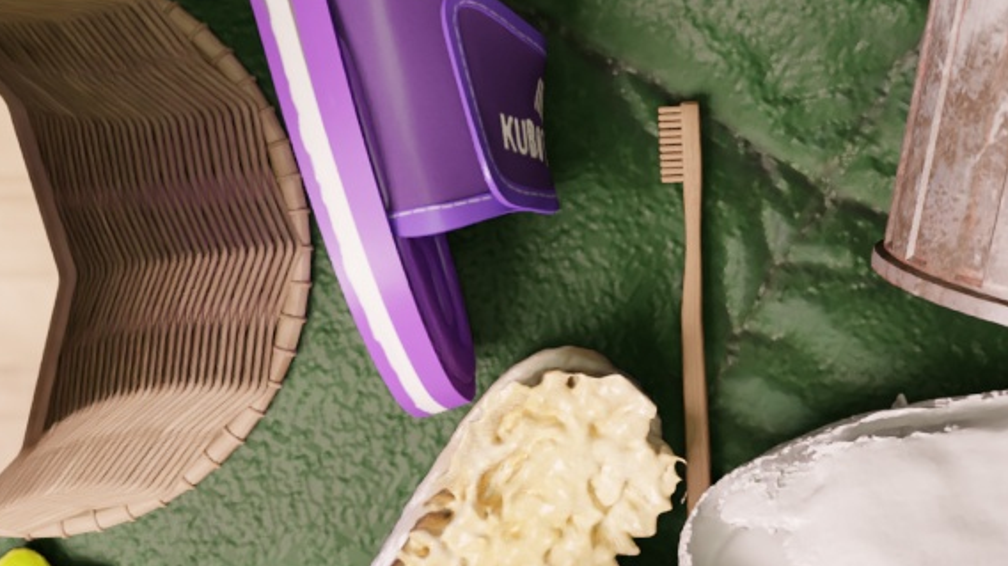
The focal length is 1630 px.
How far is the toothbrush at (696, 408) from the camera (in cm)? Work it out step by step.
Opposite edges: (678, 104), (691, 509)
Actual span across the line of sight ~ 15.5 cm
Apparent span = sqrt((691 - 678)**2 + (509 - 104)**2) = 405 px
Distance from the camera = focal length * actual span / apparent span = 1630 * 15.5 / 405 = 62.4 cm
